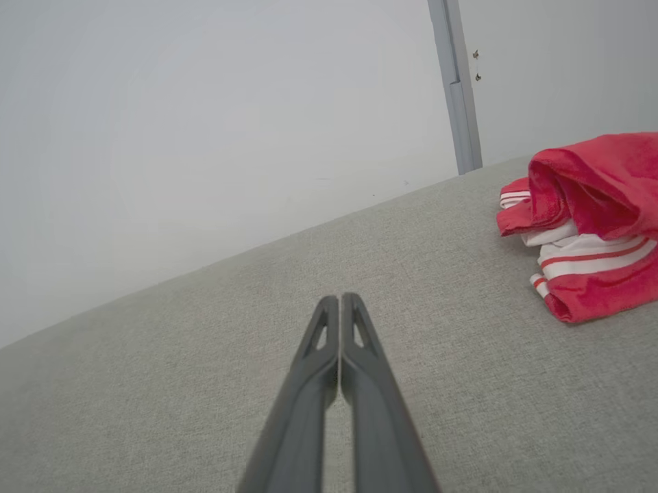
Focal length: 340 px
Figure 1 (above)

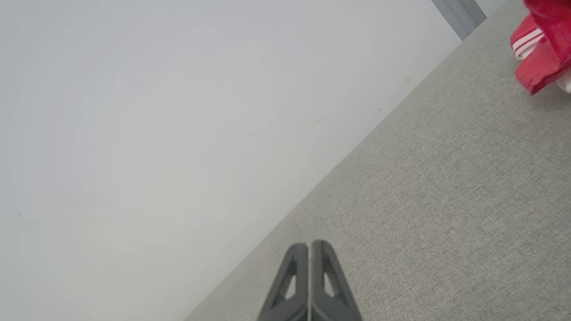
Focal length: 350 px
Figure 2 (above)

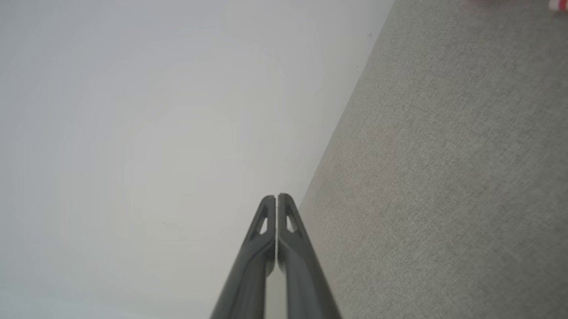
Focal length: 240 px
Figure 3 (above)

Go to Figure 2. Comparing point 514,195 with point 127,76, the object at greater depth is point 127,76.
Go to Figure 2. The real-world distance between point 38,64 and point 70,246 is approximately 31.8 centimetres.
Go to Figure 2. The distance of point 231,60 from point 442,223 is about 47.6 centimetres.
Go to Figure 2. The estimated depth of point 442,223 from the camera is 23.5 centimetres.
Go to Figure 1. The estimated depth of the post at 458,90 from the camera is 65.2 centimetres.
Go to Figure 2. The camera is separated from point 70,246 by 66.0 centimetres.
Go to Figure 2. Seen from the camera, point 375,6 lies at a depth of 60.9 centimetres.
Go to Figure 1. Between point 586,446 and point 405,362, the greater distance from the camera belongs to point 405,362.
